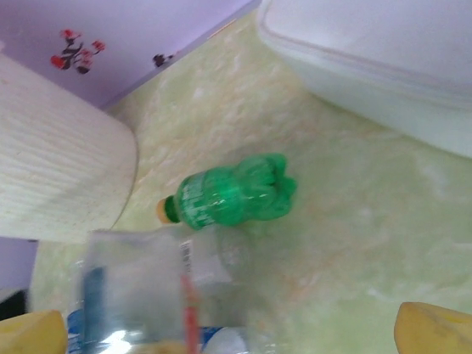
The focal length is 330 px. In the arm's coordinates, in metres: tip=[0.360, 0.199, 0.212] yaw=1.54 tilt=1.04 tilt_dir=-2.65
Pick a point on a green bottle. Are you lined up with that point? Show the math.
Green bottle: pixel (253, 189)
Going straight down, the gripper lands at: (412, 328)
Error right in the image ≈ -0.086 m
Error up in the image ≈ 0.113 m
Image right, in the arm's axes = (cos(yaw), sin(yaw)) = (cos(1.54), sin(1.54)) = (0.031, 1.000)
Image up, in the arm's axes = (-sin(yaw), cos(yaw)) = (-1.000, 0.031)
Move = error right × image right + error up × image up = -0.086 × (0.031, 1.000) + 0.113 × (-1.000, 0.031) = (-0.116, -0.082) m
New position = tip + move = (0.360, 0.199) + (-0.116, -0.082) = (0.244, 0.117) m
Distance to move = √((-0.116)² + (-0.082)²) = 0.142 m
Lined up (within 0.02 m)? 0.142 ≥ 0.02, so no
